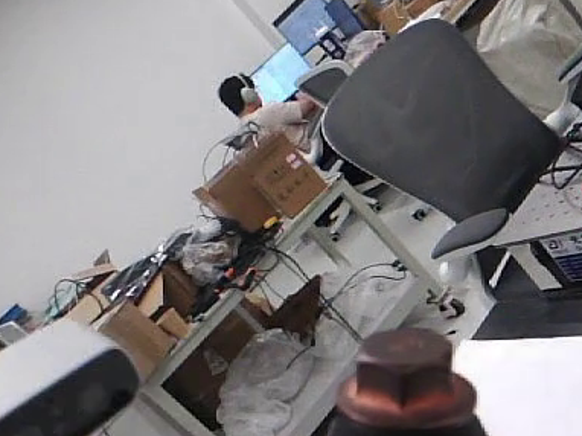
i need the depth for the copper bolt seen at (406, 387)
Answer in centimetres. 9.9 cm
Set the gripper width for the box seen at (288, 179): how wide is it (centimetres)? 20.7 cm
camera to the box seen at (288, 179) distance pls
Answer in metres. 2.511 m
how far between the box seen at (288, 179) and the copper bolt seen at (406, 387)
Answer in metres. 2.455 m
